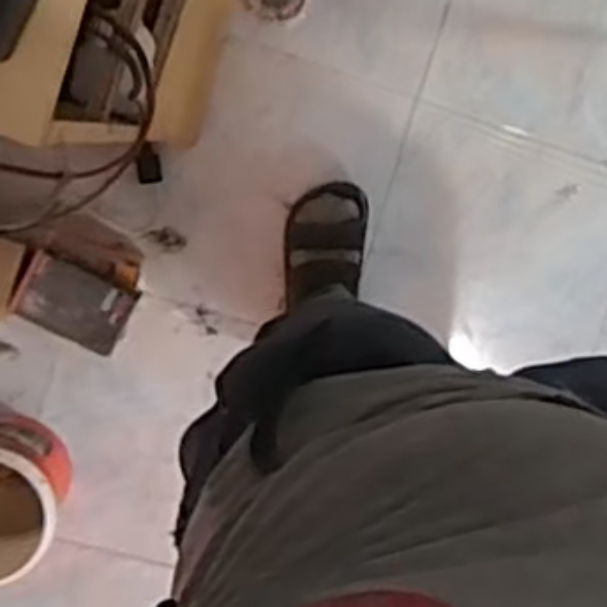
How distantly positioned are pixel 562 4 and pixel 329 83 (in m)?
0.36

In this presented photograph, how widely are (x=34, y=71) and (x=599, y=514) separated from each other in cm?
35.8

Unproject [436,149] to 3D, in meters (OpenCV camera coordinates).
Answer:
(0.192, -0.222, 1.483)

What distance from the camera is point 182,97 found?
4.076 ft

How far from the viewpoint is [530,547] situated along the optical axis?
0.38m

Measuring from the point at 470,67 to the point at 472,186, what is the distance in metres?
0.17

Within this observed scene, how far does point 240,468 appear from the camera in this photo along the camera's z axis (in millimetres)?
568

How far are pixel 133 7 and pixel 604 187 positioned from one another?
36.60 inches

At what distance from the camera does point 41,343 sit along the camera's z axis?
1481mm

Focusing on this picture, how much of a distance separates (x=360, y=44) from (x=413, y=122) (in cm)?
13.5

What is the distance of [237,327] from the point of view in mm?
1507

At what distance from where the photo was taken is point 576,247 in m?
1.52

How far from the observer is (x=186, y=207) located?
1.47m

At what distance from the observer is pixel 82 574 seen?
150.9 centimetres

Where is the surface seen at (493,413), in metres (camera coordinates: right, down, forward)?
(0.086, 0.050, 0.470)

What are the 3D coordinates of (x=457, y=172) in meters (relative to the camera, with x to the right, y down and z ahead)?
(0.224, -0.191, 1.492)

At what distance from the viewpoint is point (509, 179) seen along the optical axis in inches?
58.95

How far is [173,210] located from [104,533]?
0.46 meters
